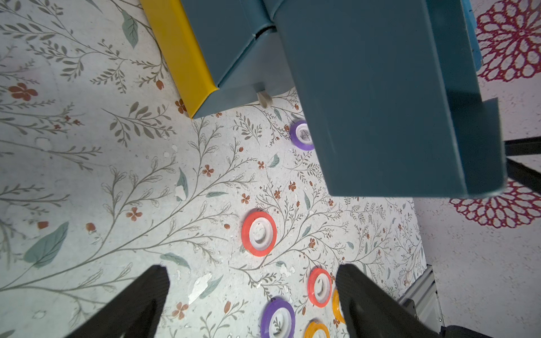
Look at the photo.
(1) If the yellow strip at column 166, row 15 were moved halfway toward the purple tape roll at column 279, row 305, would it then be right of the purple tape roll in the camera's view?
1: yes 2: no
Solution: 2
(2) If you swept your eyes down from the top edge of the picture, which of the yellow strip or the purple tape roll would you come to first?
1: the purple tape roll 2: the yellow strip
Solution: 2
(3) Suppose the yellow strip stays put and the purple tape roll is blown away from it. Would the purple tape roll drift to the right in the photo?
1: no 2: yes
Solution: 2
